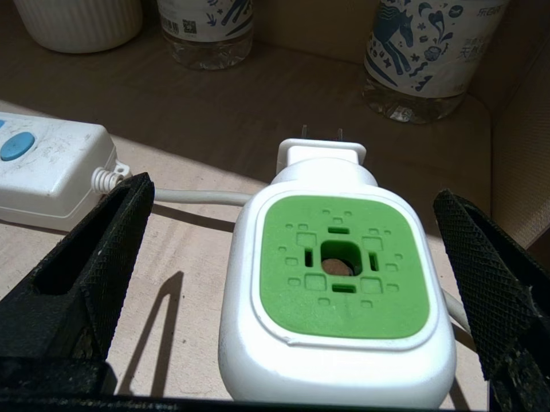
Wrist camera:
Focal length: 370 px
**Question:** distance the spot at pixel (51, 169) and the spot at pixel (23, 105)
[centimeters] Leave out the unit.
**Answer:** 12.0

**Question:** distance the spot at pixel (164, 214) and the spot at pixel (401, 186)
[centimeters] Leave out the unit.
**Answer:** 13.7

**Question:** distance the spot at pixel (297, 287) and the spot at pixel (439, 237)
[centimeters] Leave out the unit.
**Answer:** 14.2

